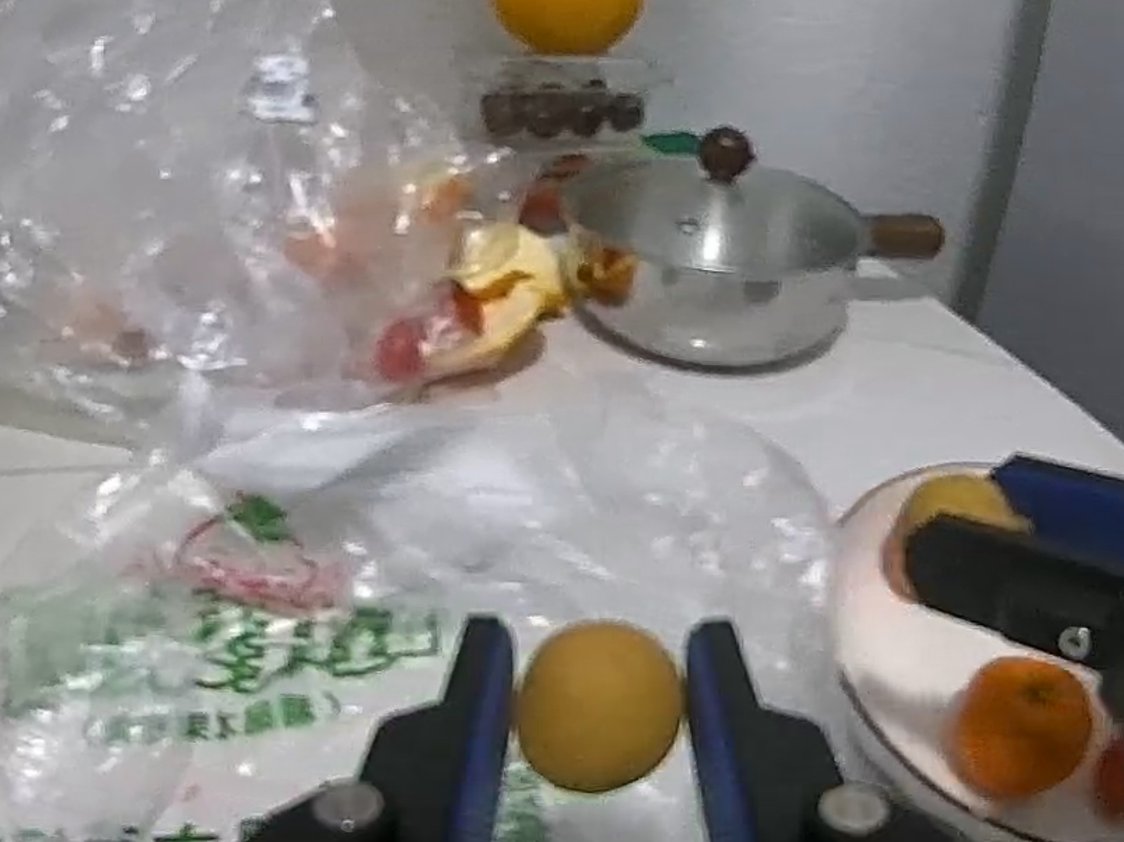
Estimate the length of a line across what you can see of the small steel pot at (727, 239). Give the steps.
True size ≈ 16.6 cm
Edges: (562, 184), (847, 312)
Size in the image = √((847 - 562)² + (312 - 184)²) = 312 px
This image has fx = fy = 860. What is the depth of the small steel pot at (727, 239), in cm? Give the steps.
Distance = focal length · true size / size in the image = 860 · 16.6 / 312 = 45.8 cm
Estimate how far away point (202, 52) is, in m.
0.292
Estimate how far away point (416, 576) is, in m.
0.273
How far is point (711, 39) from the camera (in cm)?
66.6
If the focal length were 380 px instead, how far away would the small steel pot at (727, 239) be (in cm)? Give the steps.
Distance = focal length · true size / size in the image = 380 · 16.6 / 312 = 20.2 cm
